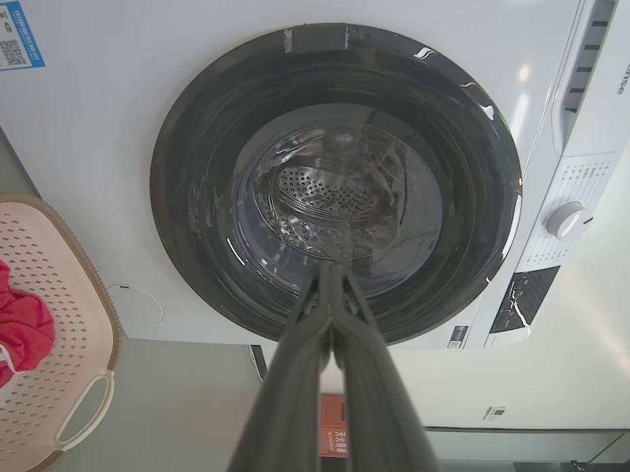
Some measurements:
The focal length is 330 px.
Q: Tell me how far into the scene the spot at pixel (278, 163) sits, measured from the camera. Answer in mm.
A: 454 millimeters
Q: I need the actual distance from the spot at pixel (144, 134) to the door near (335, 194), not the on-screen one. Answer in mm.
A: 271 millimeters
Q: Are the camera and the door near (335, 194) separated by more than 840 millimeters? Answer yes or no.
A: no
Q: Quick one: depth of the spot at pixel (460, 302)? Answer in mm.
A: 505 millimeters
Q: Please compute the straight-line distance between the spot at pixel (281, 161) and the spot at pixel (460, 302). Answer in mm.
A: 348 millimeters
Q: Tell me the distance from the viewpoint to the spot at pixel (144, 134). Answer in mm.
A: 427 millimeters
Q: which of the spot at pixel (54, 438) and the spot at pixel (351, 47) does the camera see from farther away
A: the spot at pixel (54, 438)
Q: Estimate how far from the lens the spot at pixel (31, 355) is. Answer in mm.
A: 432 millimeters
